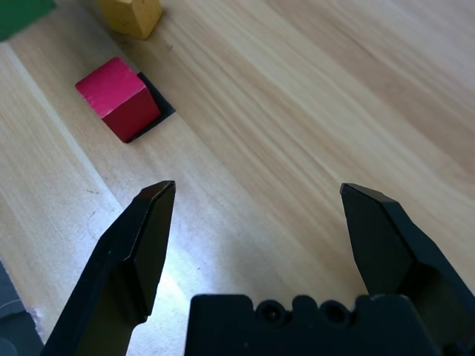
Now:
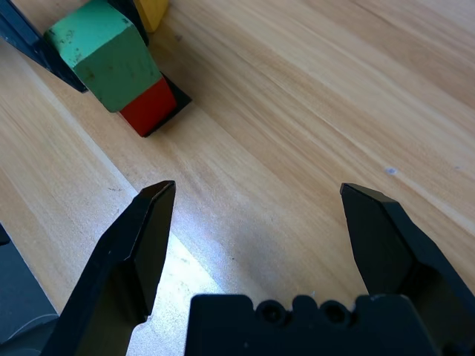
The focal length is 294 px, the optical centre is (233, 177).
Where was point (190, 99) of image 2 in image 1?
[174, 110]
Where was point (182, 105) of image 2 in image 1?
[166, 115]
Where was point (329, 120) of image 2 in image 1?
[304, 143]
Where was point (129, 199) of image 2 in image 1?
[106, 203]
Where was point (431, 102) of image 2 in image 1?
[400, 135]
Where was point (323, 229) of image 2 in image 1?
[286, 248]
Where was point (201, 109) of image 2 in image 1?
[183, 120]
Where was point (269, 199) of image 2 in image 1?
[238, 214]
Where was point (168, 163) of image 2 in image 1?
[146, 171]
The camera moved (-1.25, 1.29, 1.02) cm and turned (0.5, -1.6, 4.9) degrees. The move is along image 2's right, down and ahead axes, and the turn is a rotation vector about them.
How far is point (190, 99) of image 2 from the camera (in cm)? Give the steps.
Match in image 1: (174, 110)
Lens distortion: small
Corrected for the turn = (174, 110) rotated by (-0.5, 1.6, -4.9) degrees = (177, 118)
Disparity in y = 118 − 99 = 19 px
Pixels from centre = 118 − 177 = -59 px
Depth = (focal length × move down − pixels from centre × move ahead) ÷ disparity = (294 × 1.29 − (-59) × 1.02) ÷ 19 = (379.26 − (-60.18)) ÷ 19 = 439.44 ÷ 19 = 23.1 cm
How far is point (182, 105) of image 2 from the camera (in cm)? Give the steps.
Match in image 1: (166, 115)
Lens distortion: small
Corrected for the turn = (166, 115) rotated by (-0.5, 1.6, -4.9) degrees = (170, 124)
Disparity in y = 124 − 105 = 19 px
Pixels from centre = 124 − 177 = -53 px
Depth = (focal length × move down − pixels from centre × move ahead) ÷ disparity = (294 × 1.29 − (-53) × 1.02) ÷ 19 = (379.26 − (-54.06)) ÷ 19 = 433.32 ÷ 19 = 22.8 cm
